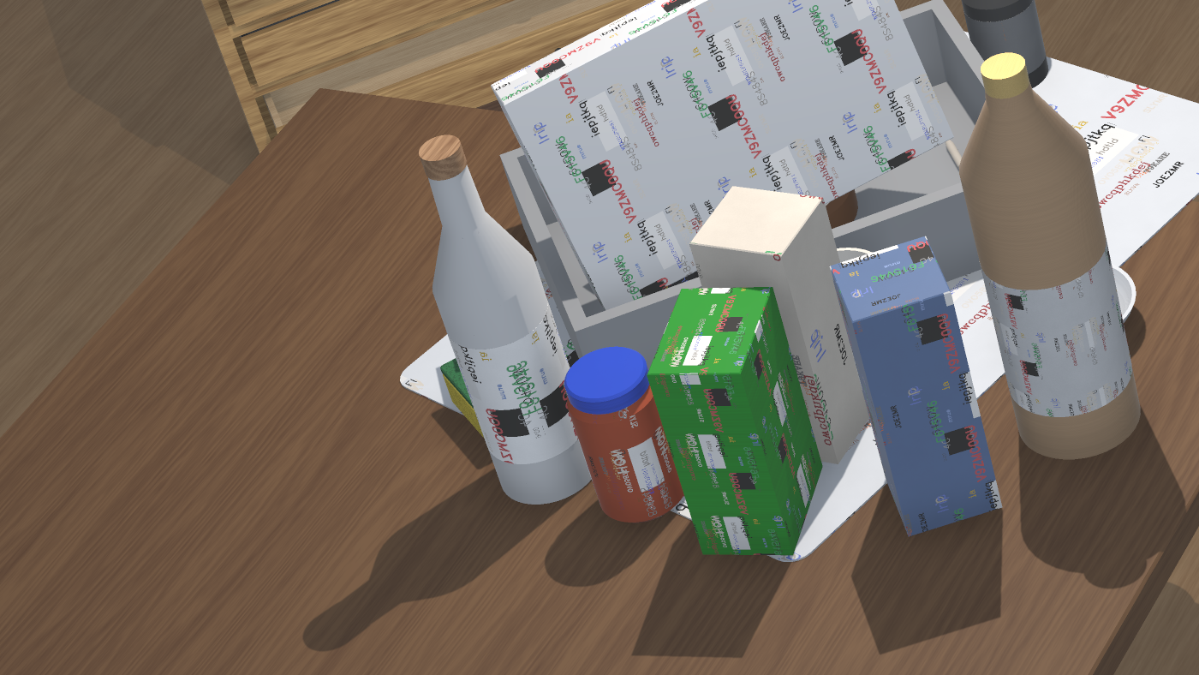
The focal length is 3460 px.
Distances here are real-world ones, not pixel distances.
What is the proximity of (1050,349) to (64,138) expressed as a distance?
2318 millimetres

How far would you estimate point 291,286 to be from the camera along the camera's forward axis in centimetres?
284.8

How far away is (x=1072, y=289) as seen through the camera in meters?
2.351

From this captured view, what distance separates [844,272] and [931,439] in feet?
0.432

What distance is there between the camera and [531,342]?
8.085 feet

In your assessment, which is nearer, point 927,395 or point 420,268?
point 927,395

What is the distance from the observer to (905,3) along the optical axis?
4210 mm

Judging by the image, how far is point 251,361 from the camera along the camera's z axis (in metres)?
2.781

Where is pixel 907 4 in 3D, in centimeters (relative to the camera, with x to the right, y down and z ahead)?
(37.5, -40.5, 420.8)

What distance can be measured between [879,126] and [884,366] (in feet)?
1.091

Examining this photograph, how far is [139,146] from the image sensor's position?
173.06 inches

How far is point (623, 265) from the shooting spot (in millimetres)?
2601

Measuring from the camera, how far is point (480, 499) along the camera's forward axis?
101.25 inches

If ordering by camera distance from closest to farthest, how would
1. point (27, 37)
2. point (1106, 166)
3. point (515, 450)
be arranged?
1. point (515, 450)
2. point (1106, 166)
3. point (27, 37)

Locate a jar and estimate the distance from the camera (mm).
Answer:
(622, 435), 2445 mm

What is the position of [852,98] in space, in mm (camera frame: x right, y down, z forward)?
(190, -179, 2595)

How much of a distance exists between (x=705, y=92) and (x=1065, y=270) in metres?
0.356

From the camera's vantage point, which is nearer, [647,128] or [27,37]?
[647,128]
